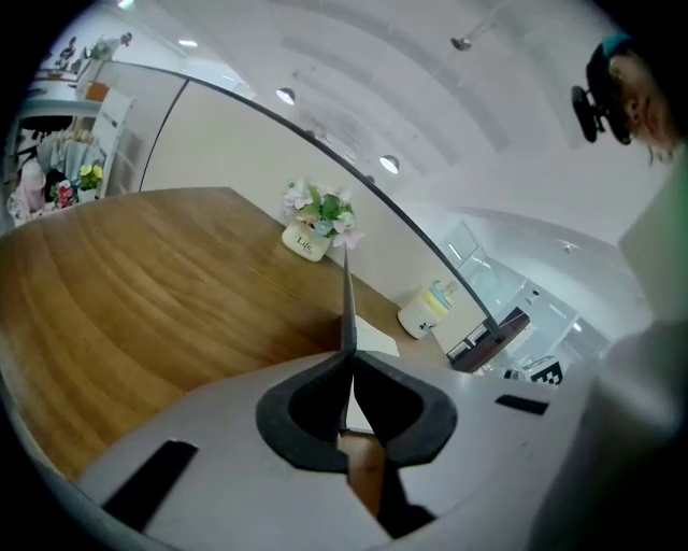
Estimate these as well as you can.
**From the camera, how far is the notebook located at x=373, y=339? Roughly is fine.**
30cm.

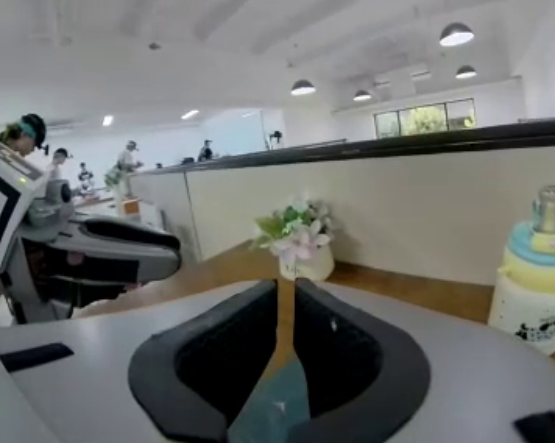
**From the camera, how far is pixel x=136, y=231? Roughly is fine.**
23cm.

